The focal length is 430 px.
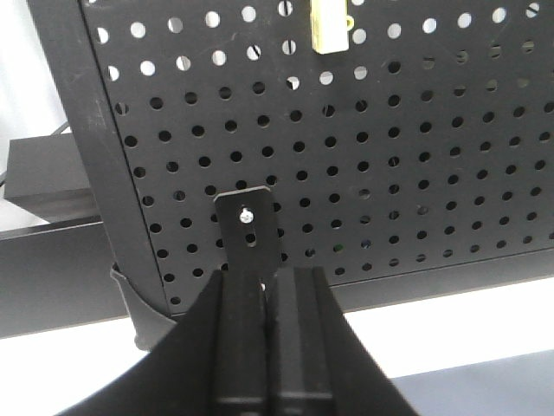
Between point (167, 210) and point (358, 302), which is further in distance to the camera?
point (358, 302)

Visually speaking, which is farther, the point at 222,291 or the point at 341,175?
the point at 341,175

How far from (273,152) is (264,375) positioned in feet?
0.470

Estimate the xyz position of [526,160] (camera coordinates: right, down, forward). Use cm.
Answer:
(13.4, -1.5, 22.3)

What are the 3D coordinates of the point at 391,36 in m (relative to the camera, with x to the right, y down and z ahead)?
(0.056, -0.069, 0.193)

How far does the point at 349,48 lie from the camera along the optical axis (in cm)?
19.3

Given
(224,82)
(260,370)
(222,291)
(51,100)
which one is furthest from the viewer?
(51,100)

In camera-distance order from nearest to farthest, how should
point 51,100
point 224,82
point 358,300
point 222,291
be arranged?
1. point 222,291
2. point 224,82
3. point 358,300
4. point 51,100

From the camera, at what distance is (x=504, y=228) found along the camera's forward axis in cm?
24.1

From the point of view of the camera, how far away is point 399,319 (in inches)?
10.02

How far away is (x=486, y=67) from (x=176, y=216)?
0.543 ft

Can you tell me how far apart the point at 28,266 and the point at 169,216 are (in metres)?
0.104

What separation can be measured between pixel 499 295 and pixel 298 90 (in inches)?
6.98

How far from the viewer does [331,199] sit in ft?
0.746

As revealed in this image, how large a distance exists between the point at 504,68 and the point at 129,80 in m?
0.172

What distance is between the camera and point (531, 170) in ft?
0.741

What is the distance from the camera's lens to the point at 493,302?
10.09 inches

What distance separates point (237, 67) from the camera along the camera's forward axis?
19.0 cm

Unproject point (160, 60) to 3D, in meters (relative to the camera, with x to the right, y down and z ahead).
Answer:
(-0.047, -0.056, 0.186)

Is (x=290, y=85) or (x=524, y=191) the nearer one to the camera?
(x=290, y=85)

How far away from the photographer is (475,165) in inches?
8.72

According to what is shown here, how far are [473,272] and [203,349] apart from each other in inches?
8.61

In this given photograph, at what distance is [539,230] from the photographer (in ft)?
0.799
